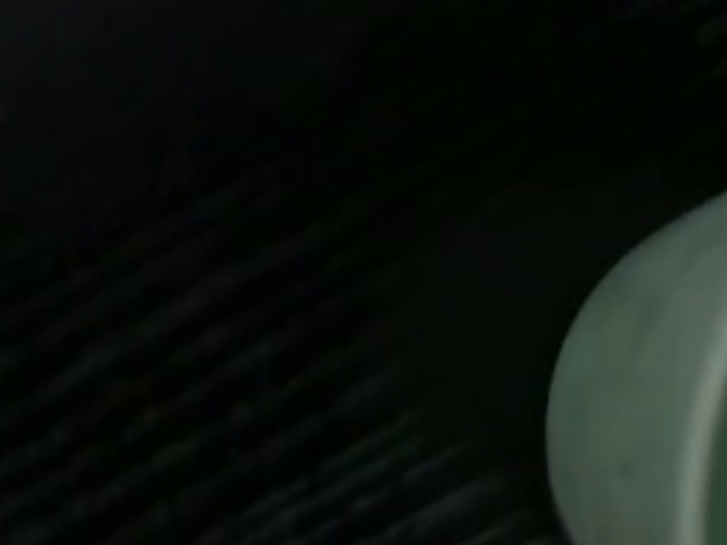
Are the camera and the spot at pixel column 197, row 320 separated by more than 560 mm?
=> No.
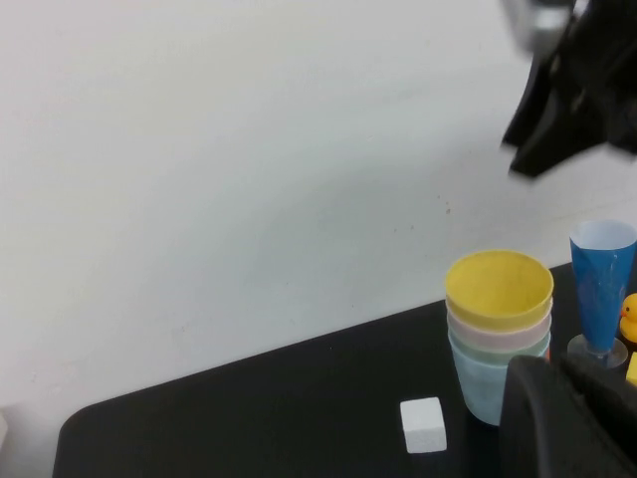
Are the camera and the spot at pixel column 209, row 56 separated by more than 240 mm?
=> Yes.
